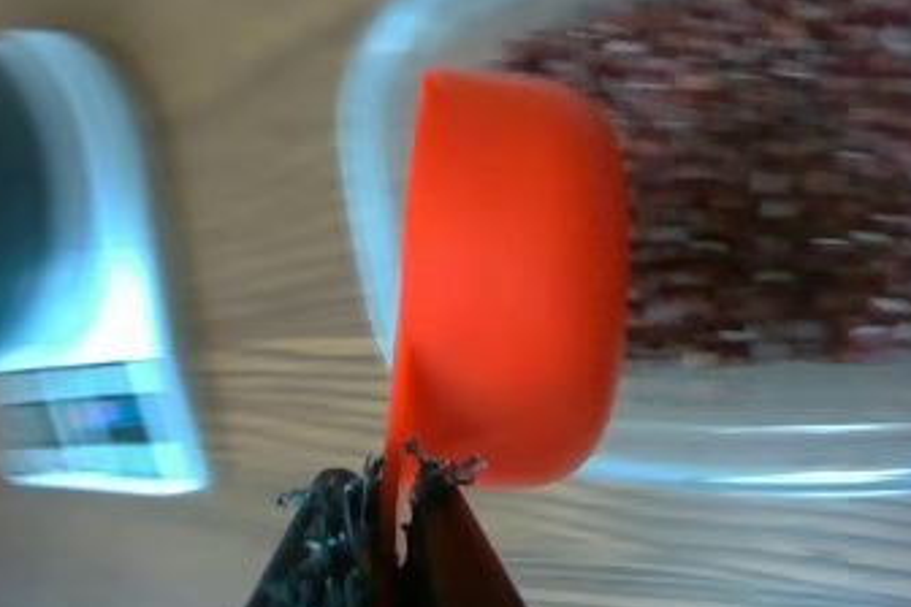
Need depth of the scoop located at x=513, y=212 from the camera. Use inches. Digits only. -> 4.6
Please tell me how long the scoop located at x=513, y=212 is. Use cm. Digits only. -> 5.8
